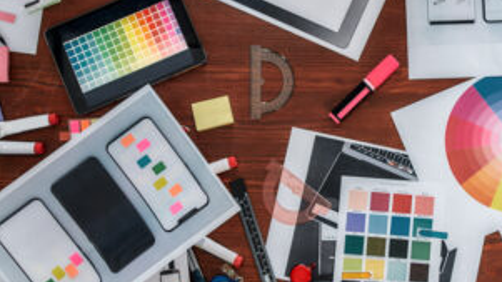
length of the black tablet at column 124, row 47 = 185 mm
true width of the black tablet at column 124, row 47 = 115 mm
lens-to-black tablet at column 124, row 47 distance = 1110 mm
